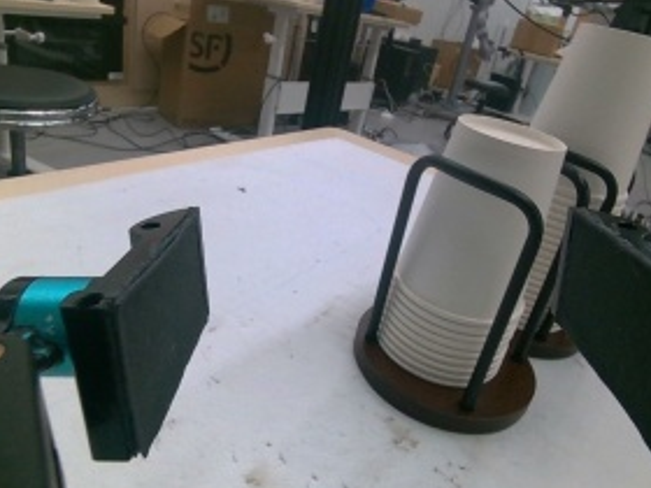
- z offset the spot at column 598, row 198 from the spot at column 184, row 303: 0.189 m.
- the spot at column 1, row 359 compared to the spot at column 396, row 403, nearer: The spot at column 1, row 359.
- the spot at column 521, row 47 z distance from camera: 2.404 m.
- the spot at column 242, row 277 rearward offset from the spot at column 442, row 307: 0.094 m.
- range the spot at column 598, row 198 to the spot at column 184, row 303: 0.265 m.
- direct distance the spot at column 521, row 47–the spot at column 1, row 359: 2.723 m.
